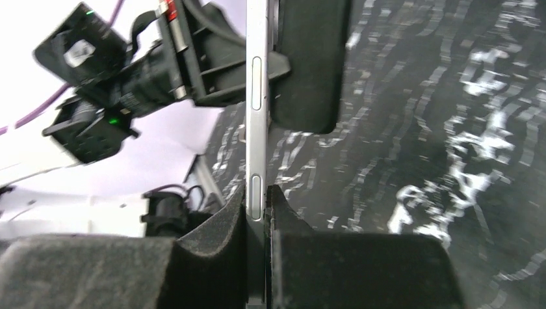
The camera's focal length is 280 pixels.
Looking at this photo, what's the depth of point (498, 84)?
22.5 centimeters.
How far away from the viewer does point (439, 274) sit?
3.1 centimeters.
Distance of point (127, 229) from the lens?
44.9 centimeters.
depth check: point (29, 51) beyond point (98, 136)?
Yes.
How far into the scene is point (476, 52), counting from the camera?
24.6 centimeters.
